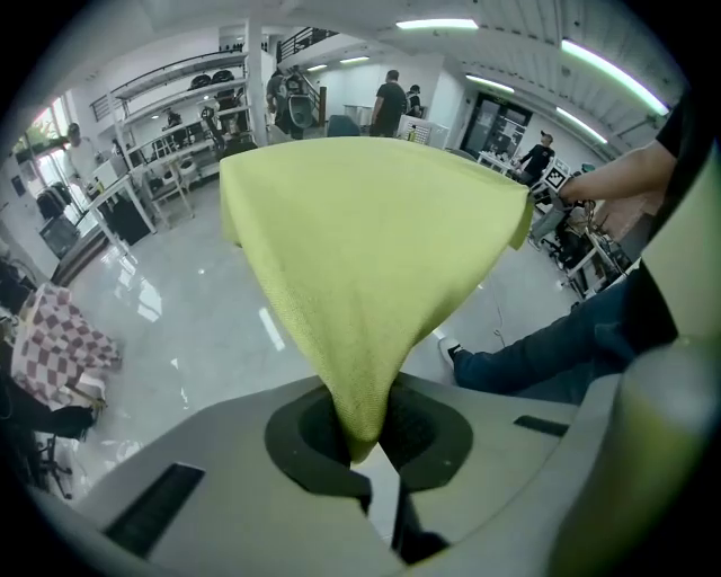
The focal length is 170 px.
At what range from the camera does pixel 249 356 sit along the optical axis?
3.400ft

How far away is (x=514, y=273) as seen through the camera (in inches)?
78.27

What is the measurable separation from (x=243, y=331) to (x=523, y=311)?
112.53 inches

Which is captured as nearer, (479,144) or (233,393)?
(233,393)

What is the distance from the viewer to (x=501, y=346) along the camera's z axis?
4.368 feet

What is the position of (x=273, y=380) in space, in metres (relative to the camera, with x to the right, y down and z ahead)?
(-0.608, 0.633, 0.982)

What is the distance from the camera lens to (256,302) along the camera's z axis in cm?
127.3

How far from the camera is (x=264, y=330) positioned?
1.16 meters

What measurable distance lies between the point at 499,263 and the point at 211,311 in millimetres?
3365

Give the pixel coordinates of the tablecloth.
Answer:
(361, 249)

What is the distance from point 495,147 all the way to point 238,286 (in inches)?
230.89

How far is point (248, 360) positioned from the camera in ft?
3.35

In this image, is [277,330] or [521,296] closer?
[277,330]

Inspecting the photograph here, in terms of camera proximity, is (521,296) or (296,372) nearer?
(296,372)

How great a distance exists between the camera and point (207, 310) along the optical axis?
3.778 ft

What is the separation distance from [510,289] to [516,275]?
396mm

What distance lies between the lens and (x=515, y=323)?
1.50m

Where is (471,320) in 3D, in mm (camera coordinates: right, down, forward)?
(1022, 335, 1472)
